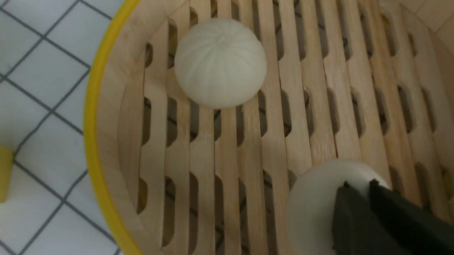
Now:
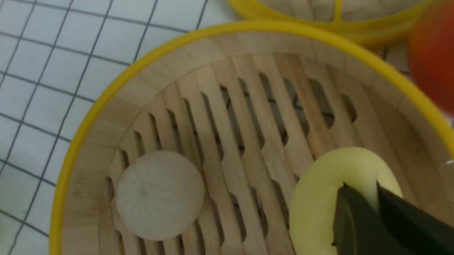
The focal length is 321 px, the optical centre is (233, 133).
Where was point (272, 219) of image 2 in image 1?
[322, 122]
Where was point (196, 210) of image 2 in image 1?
[258, 85]
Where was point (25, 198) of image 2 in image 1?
[14, 57]
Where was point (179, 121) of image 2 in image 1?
[244, 9]
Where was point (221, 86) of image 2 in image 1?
out of view
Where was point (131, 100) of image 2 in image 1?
out of view
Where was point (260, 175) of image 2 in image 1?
[316, 82]
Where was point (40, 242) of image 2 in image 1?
[22, 107]
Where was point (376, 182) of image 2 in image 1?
on the gripper
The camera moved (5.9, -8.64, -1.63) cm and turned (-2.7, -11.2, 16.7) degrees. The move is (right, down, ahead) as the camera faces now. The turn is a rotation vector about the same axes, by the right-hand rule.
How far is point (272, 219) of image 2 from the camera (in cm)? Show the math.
Match in image 1: (322, 122)
Lens distortion: small
Corrected for the turn = (322, 122) rotated by (2.7, 11.2, -16.7) degrees = (384, 69)
Disparity in y = 69 − 219 = -150 px
Pixels from centre = 69 − 133 = -64 px
Depth = (focal length × move down − pixels from centre × move ahead) / disparity = (321 × (-8.64) − (-64) × (-1.63)) / (-150) = (-2773.44 − 104.32) / (-150) = -2877.76 / (-150) = 19.2 cm
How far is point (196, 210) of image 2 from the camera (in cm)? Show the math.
Match in image 1: (258, 85)
Lens distortion: small
Corrected for the turn = (258, 85) rotated by (2.7, 11.2, -16.7) degrees = (305, 53)
Disparity in y = 53 − 210 = -157 px
Pixels from centre = 53 − 133 = -80 px
Depth = (focal length × move down − pixels from centre × move ahead) / disparity = (321 × (-8.64) − (-80) × (-1.63)) / (-157) = (-2773.44 − 130.4) / (-157) = -2903.84 / (-157) = 18.5 cm
